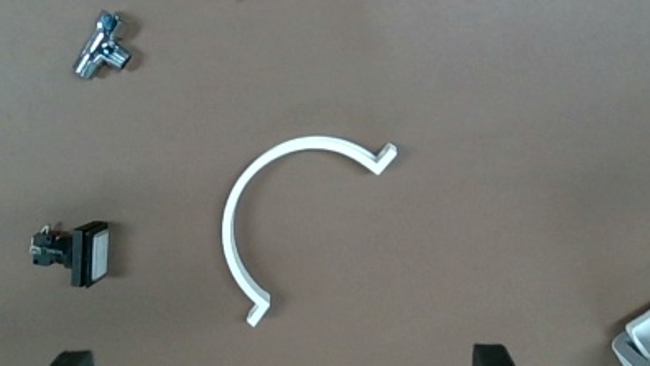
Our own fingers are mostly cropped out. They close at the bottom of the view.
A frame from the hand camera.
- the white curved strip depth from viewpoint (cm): 55.1
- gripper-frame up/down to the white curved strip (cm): up by 0.7
